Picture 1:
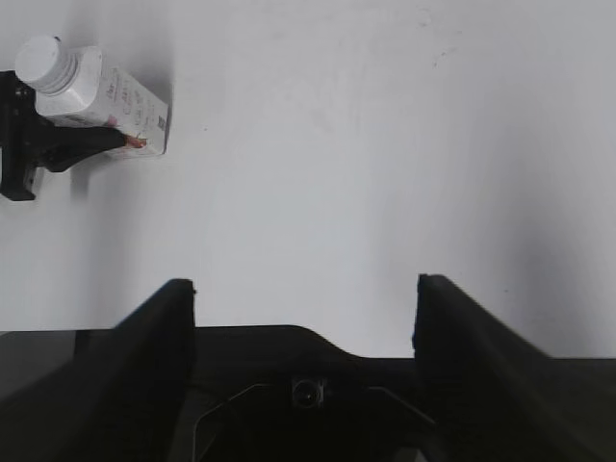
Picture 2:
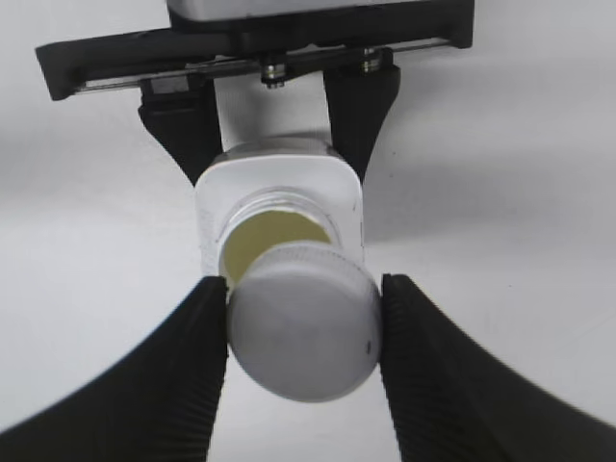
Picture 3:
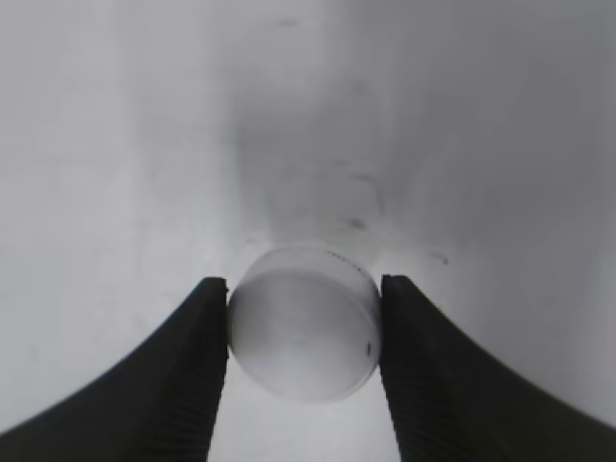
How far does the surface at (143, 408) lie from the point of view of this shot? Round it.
0.07 metres.
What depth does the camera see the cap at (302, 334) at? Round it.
0.11 metres.
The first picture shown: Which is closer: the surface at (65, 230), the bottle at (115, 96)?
The bottle at (115, 96).
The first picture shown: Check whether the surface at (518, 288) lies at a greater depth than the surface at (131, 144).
No.
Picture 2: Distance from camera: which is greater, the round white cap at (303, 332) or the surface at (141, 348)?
The round white cap at (303, 332).
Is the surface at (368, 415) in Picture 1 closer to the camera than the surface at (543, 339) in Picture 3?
No.
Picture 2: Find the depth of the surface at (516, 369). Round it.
0.26 metres.
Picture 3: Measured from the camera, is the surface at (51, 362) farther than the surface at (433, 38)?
Yes.
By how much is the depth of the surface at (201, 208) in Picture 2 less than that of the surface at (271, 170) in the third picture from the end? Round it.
0.24 metres.
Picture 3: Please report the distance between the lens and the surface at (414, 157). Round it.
0.14 metres.
